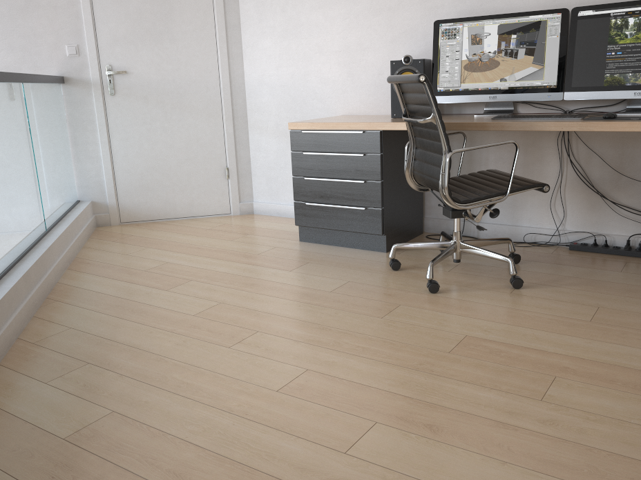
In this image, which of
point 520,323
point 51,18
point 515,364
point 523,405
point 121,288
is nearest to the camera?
point 523,405

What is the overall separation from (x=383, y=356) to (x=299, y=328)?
43 cm

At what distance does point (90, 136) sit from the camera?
4422 millimetres

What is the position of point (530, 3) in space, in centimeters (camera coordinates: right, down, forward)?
(114, -128, 332)

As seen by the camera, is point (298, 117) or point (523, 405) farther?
point (298, 117)

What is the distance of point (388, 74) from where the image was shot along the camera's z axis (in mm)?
3880

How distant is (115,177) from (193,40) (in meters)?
1.16

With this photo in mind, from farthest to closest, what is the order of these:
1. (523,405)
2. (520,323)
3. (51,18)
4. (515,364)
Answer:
(51,18), (520,323), (515,364), (523,405)

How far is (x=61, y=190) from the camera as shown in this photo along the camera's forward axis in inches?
157

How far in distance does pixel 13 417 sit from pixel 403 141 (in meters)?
2.47

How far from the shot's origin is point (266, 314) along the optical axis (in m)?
2.70

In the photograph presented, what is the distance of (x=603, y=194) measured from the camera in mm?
3342

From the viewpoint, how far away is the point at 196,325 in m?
2.60

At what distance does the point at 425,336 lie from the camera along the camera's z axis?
2387 millimetres

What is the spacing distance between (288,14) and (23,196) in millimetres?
2134

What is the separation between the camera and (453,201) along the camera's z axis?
2.77m

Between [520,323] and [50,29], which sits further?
[50,29]

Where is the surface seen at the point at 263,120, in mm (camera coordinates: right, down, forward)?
(-422, -886, 4524)

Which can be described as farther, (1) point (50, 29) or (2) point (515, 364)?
(1) point (50, 29)

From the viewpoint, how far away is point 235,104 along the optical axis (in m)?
4.56

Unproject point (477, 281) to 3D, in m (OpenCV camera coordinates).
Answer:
(0.77, 0.20, 3.00)

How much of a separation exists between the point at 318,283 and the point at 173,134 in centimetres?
208

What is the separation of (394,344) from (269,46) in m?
2.76
